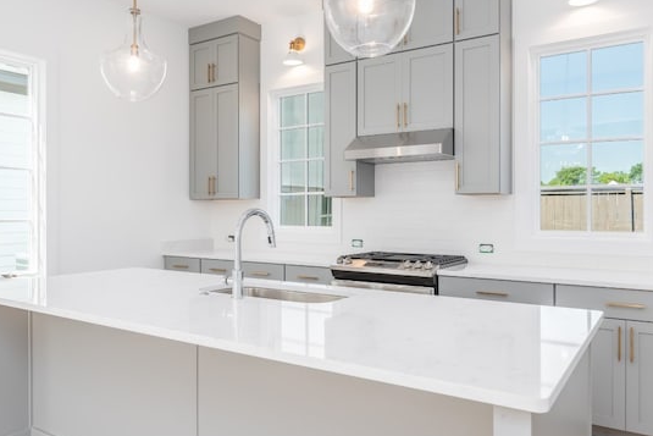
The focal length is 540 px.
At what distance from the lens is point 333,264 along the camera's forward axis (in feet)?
13.6

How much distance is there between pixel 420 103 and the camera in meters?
3.91

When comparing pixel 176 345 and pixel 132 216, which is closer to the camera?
pixel 176 345

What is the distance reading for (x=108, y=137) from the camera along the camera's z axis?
4.51 metres

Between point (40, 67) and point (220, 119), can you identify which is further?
point (220, 119)

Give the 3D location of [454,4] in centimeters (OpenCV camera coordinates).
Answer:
(88, -147, 378)

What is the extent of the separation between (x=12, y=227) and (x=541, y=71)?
156 inches

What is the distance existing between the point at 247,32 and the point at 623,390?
4050 millimetres

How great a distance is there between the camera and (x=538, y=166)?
3852mm

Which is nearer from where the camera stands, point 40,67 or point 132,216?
point 40,67

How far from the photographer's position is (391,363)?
4.51 ft

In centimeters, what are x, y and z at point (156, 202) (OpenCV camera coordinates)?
(-157, -15, 498)

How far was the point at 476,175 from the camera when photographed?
12.3 feet

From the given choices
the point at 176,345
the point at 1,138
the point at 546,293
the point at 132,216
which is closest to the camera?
the point at 176,345

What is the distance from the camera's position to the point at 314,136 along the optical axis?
497 centimetres

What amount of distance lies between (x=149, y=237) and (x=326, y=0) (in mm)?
3355

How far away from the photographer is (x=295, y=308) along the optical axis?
206cm

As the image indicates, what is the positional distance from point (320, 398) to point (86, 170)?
129 inches

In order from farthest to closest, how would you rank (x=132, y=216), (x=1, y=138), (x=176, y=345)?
1. (x=132, y=216)
2. (x=1, y=138)
3. (x=176, y=345)

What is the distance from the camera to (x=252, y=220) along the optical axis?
5.23 metres

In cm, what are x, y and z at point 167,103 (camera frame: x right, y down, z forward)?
(-150, -108, 508)

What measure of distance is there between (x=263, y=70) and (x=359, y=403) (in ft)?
13.0

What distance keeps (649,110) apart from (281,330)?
2956 mm
